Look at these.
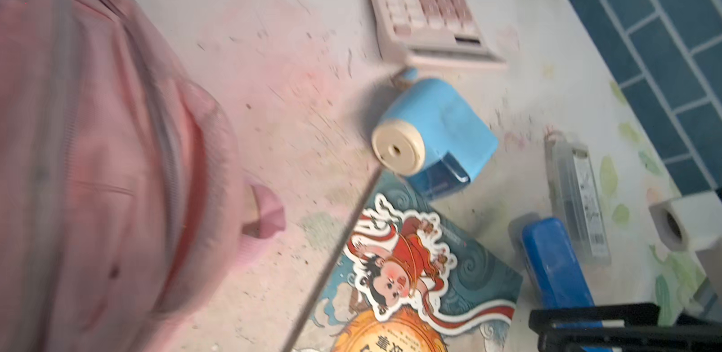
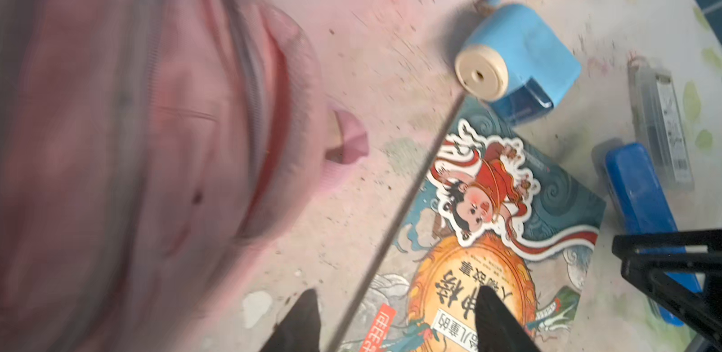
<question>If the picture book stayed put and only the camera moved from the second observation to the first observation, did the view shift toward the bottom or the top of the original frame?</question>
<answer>the top</answer>
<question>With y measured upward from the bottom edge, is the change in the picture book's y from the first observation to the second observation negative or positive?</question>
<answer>positive</answer>
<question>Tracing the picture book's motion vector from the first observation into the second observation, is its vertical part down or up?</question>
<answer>up</answer>
